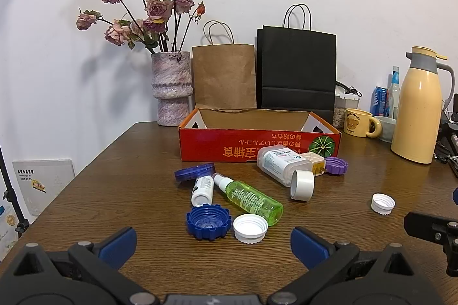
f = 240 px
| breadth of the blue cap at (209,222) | 2 in. |
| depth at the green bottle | 12 in. |
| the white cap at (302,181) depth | 13 in. |
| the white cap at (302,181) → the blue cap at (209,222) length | 6 in. |
